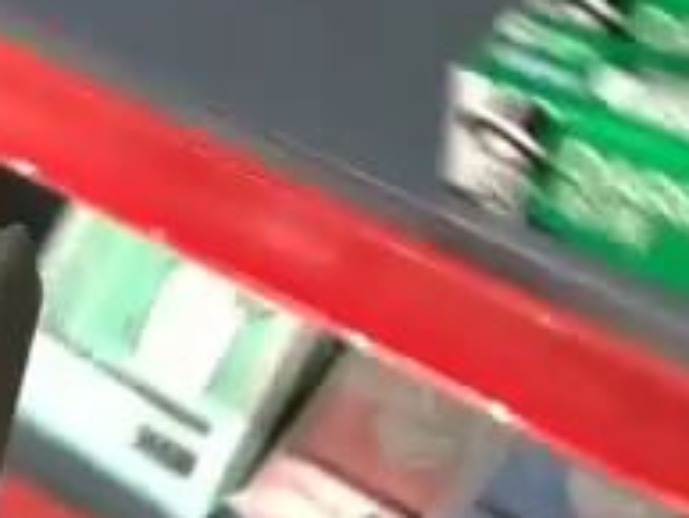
Input: Of the point at (651, 51) and the point at (62, 166), which lies nearer to the camera?
(a) the point at (62, 166)
(b) the point at (651, 51)
Output: (b) the point at (651, 51)
Input: Answer this for the image: the point at (672, 476) closer to the camera than the point at (376, 380)?
(a) No
(b) Yes
Output: (b) Yes
Input: Work out how much farther the point at (101, 434) lies from the camera than the point at (655, 334) does.
(a) 40.6 cm
(b) 78.1 cm
(c) 289.4 cm
(d) 150.3 cm
Output: (a) 40.6 cm
Input: How far is the point at (190, 430) from where the picture was taken?
(a) 69.1 cm
(b) 182.2 cm
(c) 112.2 cm
Output: (a) 69.1 cm
